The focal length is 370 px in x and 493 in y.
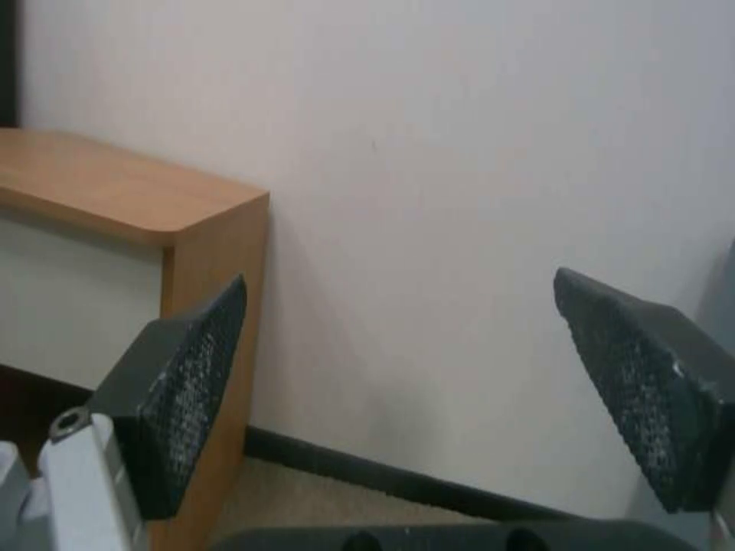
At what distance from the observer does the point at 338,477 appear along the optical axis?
818 millimetres

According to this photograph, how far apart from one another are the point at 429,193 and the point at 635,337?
0.621m

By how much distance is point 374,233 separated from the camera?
72.1 cm

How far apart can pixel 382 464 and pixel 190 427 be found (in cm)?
80.0

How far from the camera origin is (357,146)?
2.238ft

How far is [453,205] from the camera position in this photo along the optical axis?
27.54 inches

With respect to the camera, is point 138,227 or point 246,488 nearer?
point 138,227

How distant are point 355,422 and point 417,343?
0.633 feet

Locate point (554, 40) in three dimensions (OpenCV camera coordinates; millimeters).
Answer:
(311, -292, 617)

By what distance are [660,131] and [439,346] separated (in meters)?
0.488

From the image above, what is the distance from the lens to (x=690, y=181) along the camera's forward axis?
662 mm

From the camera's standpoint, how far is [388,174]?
0.692 metres

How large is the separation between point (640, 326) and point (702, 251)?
82.8 cm

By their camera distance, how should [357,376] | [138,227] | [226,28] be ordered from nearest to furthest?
[138,227]
[226,28]
[357,376]

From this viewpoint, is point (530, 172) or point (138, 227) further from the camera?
point (530, 172)

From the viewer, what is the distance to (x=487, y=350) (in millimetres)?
771

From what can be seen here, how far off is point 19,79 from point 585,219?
1068mm

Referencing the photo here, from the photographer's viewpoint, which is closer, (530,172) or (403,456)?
(530,172)

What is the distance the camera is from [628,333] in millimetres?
92

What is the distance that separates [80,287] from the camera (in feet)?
1.333

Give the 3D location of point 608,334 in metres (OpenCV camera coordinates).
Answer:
(0.065, 0.012, 0.100)

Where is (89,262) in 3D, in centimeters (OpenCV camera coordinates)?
(-30.1, -0.9, 39.7)

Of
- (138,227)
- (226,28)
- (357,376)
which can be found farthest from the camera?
(357,376)
